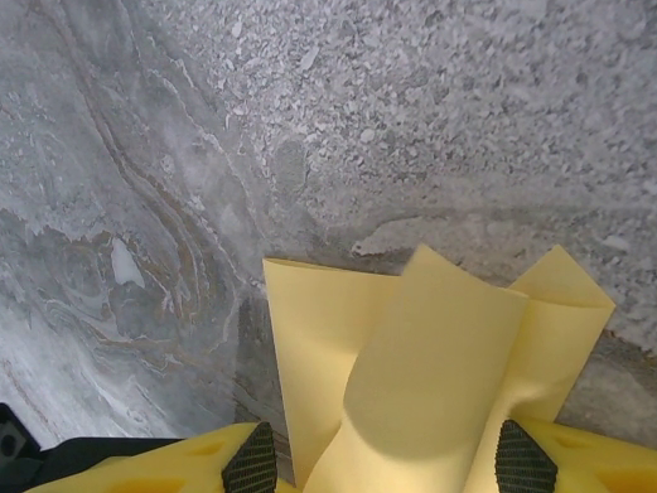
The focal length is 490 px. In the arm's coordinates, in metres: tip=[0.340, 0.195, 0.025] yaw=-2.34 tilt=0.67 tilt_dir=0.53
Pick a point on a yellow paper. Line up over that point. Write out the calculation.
Yellow paper: pixel (387, 482)
Spot straight below the gripper: (390, 442)
Error right in the image ≈ 0.001 m
Error up in the image ≈ -0.008 m
Image right, in the arm's axes = (cos(yaw), sin(yaw)) = (cos(-2.34), sin(-2.34)) = (-0.696, -0.718)
Image up, in the arm's axes = (-sin(yaw), cos(yaw)) = (0.718, -0.696)
Move = error right × image right + error up × image up = 0.001 × (-0.696, -0.718) + (-0.008) × (0.718, -0.696) = (-0.006, 0.005) m
New position = tip + move = (0.340, 0.195) + (-0.006, 0.005) = (0.334, 0.200) m
Distance to move = √((-0.006)² + 0.005²) = 0.008 m
Lined up to begin with (within 0.02 m)? 0.008 < 0.02, so yes
